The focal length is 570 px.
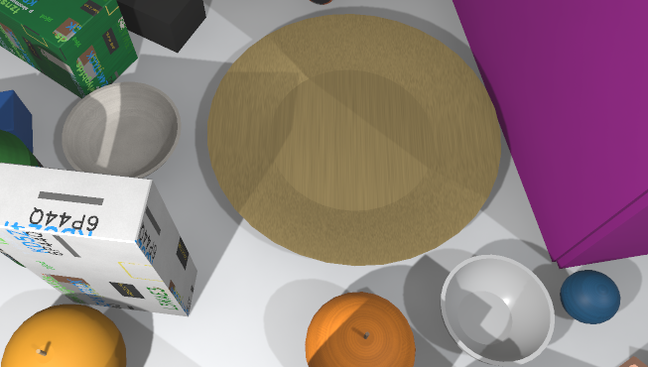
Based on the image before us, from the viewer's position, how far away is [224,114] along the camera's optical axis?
490mm

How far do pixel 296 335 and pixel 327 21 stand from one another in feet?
0.959

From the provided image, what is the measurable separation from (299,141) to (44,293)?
0.241m

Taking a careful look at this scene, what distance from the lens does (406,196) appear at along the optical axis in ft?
1.568

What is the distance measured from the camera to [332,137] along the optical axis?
1.642 feet

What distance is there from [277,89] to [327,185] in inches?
4.16

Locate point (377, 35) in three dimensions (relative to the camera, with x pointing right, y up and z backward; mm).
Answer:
(50, 140, -539)

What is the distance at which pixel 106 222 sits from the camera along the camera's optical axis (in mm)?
285

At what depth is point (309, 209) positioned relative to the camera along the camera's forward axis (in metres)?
0.465

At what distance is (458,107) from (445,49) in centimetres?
6.0

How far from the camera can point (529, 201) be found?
1.596 feet

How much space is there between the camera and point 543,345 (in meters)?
0.401

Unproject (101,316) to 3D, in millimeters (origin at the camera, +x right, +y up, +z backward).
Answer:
(-151, -91, -375)

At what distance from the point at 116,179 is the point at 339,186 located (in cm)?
22.1

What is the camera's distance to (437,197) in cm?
47.2

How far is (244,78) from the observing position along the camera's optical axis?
0.509m

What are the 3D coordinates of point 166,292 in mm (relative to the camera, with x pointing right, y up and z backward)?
(-103, -71, -366)

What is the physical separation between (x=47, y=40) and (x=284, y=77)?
20.1cm
